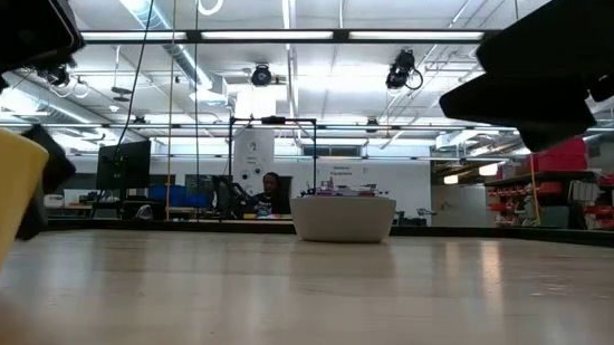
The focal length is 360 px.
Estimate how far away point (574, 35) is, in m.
0.127
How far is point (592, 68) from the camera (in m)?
0.130
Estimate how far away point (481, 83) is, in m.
0.180
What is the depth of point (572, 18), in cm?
12.8
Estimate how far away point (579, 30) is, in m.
0.127
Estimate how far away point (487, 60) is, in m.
0.135
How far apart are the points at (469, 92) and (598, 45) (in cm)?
5.7
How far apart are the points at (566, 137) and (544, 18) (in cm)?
10.8
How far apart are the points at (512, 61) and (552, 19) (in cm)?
1.9
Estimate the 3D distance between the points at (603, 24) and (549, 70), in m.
0.021
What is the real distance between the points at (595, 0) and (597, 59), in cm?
2.2
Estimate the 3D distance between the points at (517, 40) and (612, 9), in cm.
3.2
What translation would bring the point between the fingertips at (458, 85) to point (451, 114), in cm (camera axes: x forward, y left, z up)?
1.8, -0.5, -1.0
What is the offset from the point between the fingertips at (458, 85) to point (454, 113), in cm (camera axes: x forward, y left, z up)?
1.8, -0.7, -0.9
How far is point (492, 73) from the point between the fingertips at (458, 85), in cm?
2.3
